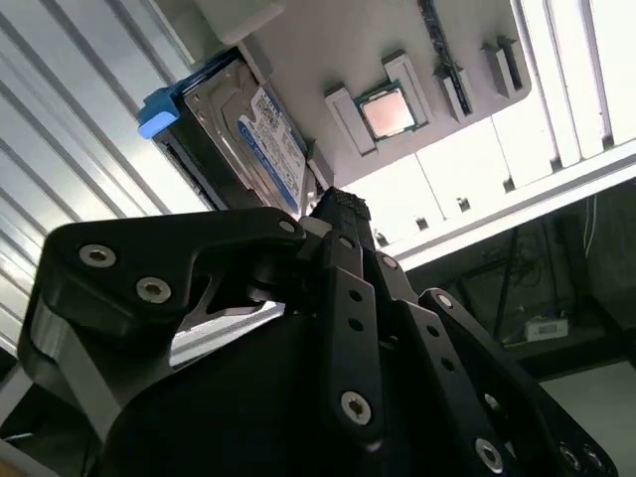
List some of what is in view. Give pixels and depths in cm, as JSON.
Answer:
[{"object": "disk", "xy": [249, 130], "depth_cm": 20.5}, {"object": "processor chip", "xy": [388, 111], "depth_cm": 29.1}]

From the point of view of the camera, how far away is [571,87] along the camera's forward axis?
0.29m

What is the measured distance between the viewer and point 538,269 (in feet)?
4.46

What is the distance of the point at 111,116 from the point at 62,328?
0.965 feet

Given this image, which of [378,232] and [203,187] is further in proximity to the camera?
[378,232]

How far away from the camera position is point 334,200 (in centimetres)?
15.4

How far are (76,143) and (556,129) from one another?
0.39 m

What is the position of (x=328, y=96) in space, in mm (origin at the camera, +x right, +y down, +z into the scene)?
(9, -101, 285)

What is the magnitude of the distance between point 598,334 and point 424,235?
1.55 metres

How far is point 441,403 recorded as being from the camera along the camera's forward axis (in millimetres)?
72

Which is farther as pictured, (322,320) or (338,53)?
(338,53)

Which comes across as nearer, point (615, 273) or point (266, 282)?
point (266, 282)

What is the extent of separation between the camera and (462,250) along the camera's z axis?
1316mm

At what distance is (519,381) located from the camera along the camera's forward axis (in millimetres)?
95

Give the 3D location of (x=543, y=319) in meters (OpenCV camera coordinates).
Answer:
(0.854, 0.311, 1.471)

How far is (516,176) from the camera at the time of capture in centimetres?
33.4

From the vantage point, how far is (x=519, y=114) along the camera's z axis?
0.31 m

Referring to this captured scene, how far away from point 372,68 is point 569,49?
0.470ft
